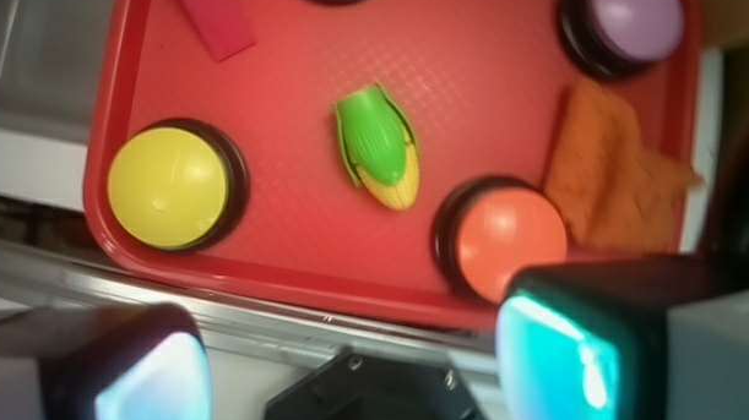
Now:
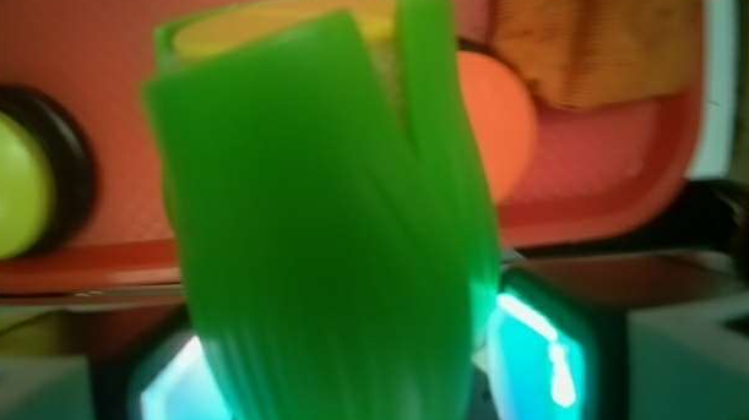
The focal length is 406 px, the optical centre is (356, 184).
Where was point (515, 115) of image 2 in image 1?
[552, 241]
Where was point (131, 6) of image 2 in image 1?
[315, 102]
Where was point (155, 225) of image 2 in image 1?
[278, 255]
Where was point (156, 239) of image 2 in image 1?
[271, 264]
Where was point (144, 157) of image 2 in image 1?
[286, 203]
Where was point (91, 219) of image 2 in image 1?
[228, 236]
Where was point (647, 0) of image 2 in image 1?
[647, 188]
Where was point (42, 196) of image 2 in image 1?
[218, 210]
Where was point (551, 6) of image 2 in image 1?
[585, 177]
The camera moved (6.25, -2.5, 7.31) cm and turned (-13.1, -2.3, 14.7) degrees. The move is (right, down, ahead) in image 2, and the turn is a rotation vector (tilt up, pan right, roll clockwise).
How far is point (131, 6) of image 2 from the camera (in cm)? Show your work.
In image 1: (315, 102)
Lens distortion: too large to triangulate
Depth ≈ 17.2 cm
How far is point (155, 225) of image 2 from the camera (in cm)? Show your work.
In image 1: (278, 255)
Lens distortion: small
Without the rotation = (278, 255) rotated by (13.1, 2.3, -14.7) degrees = (304, 177)
Parallax in x = 304 - 155 = 149 px
Pixels from centre = 304 - 356 = -52 px
Depth = (focal length × move right - pixels from centre × move ahead) / parallax = (406 × 6.25 - (-52) × 7.31) / 149 = (2537.5 - (-380.12)) / 149 = 2917.62 / 149 = 19.6 cm
